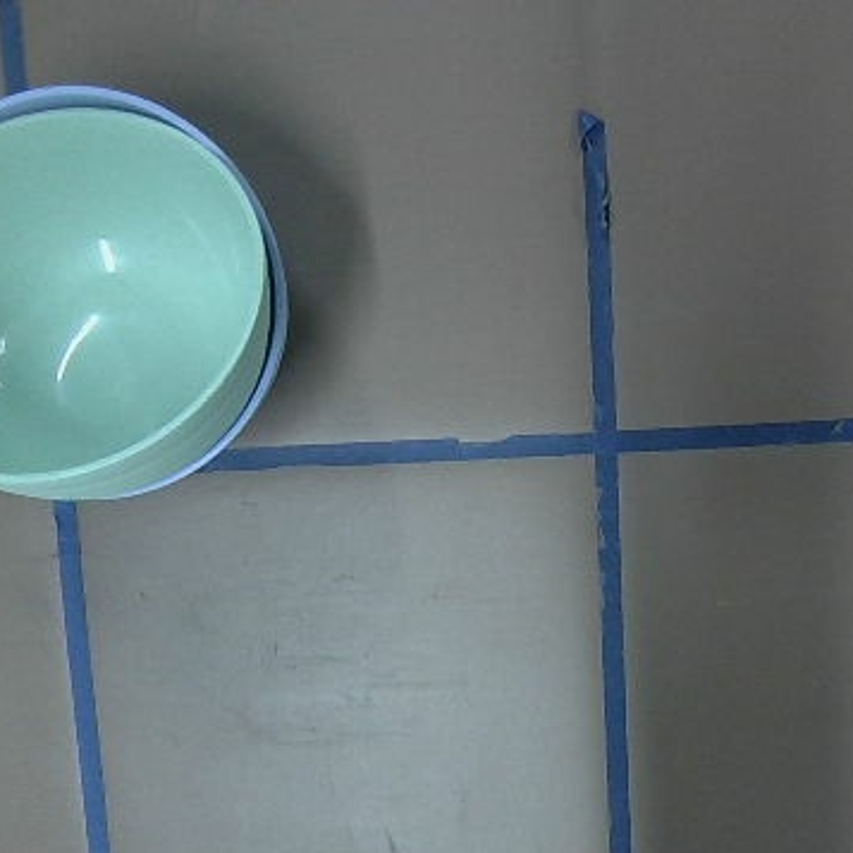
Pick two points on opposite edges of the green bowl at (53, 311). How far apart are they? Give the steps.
Real span ≈ 14.4 cm
Opposite edges: (53, 111), (53, 495)
Span in pixels = 495 − 111 = 384 px
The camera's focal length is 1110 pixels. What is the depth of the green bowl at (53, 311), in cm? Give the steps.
Depth = focal length × real span / span in pixels = 1110 × 14.4 / 384 = 41.6 cm
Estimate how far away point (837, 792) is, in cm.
50.0
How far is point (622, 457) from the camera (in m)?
0.48
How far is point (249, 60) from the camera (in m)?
0.46
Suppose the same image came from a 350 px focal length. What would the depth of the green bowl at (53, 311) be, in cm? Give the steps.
Depth = focal length × real span / span in pixels = 350 × 14.4 / 384 = 13.1 cm
